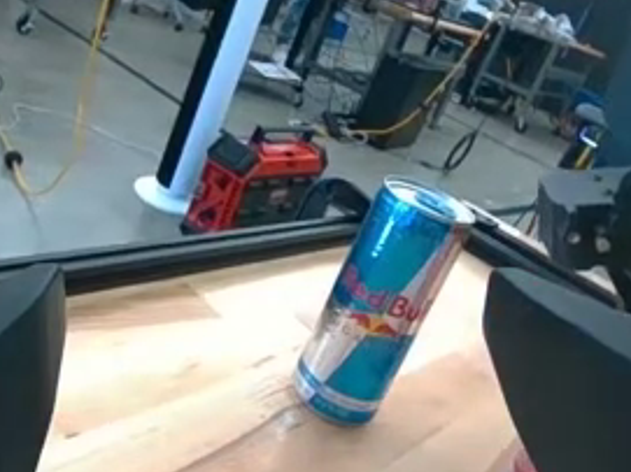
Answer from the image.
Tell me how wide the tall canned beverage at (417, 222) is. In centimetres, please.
4.9 centimetres
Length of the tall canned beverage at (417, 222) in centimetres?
13.9 centimetres
